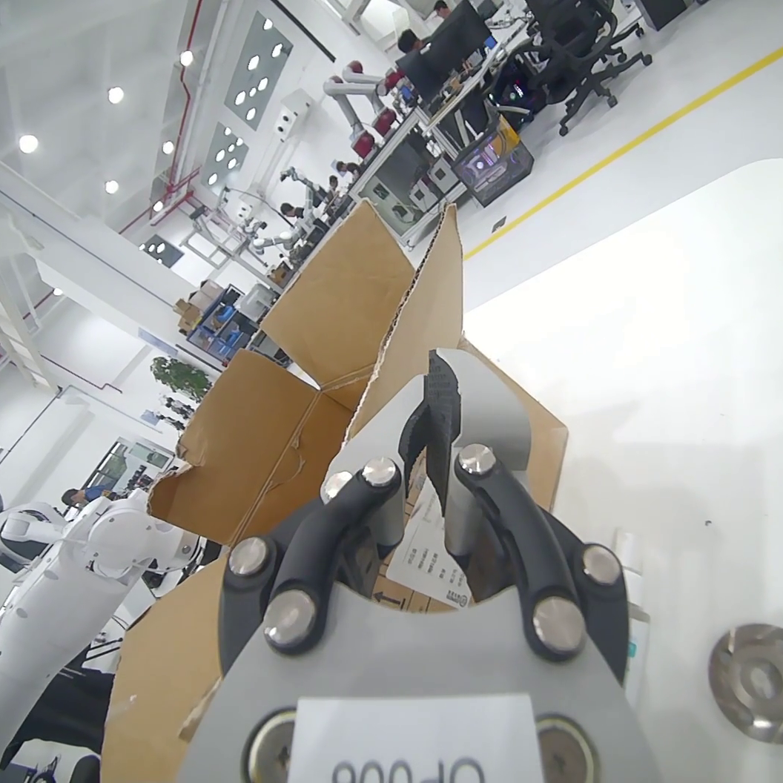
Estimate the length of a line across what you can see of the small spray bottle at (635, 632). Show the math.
Actual size ≈ 9.4 cm
Opposite edges: (627, 532), (640, 693)
Apparent size = √((640 − 627)² + (693 − 532)²) = 162 px
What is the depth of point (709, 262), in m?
0.33
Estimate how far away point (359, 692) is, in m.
0.05
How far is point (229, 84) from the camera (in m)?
5.92
